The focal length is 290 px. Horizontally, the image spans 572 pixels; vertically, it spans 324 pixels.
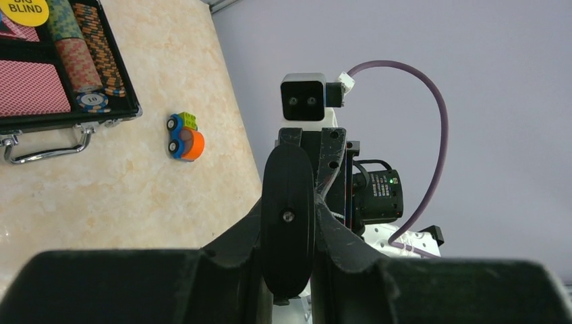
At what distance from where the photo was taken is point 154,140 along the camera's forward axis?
554 millimetres

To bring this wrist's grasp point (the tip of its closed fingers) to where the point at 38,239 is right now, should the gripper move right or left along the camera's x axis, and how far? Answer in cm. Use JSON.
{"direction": "left", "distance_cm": 30.7}

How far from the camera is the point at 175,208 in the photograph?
56.0cm

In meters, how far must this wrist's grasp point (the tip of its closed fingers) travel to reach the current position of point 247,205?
0.663

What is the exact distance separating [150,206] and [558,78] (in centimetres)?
92.7

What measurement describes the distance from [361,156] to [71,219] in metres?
0.689

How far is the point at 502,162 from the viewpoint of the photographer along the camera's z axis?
0.735 m

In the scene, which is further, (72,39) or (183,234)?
(183,234)

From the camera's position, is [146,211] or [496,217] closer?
[146,211]

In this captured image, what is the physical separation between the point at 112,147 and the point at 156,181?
0.098m

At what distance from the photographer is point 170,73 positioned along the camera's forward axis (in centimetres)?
64.3

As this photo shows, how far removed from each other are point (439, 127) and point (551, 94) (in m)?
0.247

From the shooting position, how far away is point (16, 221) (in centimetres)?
33.7

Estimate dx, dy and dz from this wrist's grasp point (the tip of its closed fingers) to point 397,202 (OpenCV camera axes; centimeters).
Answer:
(11.6, 2.5, 16.8)

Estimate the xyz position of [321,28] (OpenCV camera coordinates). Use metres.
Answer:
(0.088, -0.383, 0.831)

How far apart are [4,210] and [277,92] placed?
697 millimetres

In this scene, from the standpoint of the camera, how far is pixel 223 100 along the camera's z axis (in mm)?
812

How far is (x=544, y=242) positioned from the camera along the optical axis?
0.732m

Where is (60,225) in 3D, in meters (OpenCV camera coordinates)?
(-0.301, 0.082, 0.376)

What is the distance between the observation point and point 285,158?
0.275 ft

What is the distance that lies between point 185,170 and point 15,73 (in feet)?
1.016

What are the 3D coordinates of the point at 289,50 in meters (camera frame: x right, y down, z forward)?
(-0.003, -0.335, 0.872)

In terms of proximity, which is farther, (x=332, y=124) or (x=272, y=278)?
(x=332, y=124)

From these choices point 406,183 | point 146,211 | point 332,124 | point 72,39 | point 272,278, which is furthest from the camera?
point 406,183

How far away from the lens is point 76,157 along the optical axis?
41.5 cm

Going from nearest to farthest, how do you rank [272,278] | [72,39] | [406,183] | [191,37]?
[272,278], [72,39], [191,37], [406,183]

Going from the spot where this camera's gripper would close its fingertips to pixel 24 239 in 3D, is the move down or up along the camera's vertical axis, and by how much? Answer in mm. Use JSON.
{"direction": "down", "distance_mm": 72}
